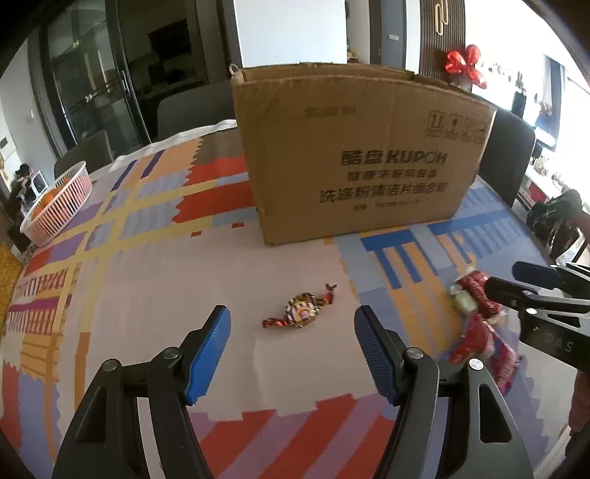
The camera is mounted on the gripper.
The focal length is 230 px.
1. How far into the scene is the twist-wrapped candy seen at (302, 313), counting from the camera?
159 mm
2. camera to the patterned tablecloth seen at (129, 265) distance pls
219 mm
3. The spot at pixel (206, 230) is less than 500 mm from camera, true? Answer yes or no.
yes
